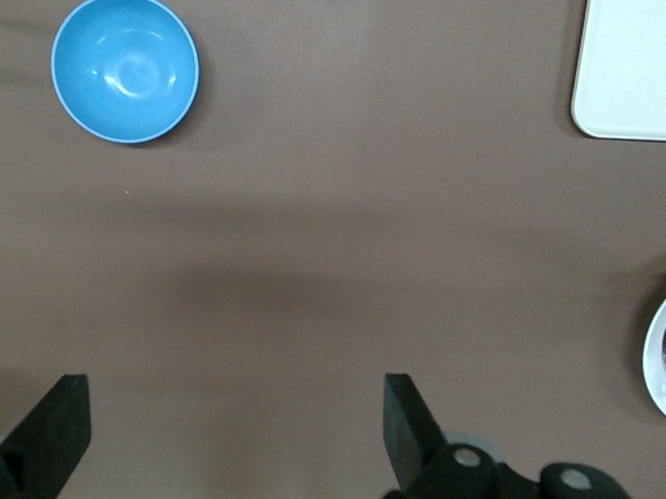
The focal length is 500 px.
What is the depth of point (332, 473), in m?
0.590
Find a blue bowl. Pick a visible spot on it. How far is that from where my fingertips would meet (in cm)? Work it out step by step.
Where the fingertips would meet: pixel (239, 384), depth ≈ 16.4 cm
Blue bowl: pixel (125, 55), depth ≈ 49.0 cm
Ahead = object depth - fingertip depth = 49.0 - 16.4 = 32.6 cm
Right of the fingertips ≈ -13.3 cm
Down from the fingertips ≈ -20.0 cm
Straight-line distance = √(ahead² + right² + down²) = √(32.6² + (-13.3)² + (-20.0)²) = 40.5 cm
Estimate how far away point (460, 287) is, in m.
0.550
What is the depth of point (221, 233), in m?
0.536
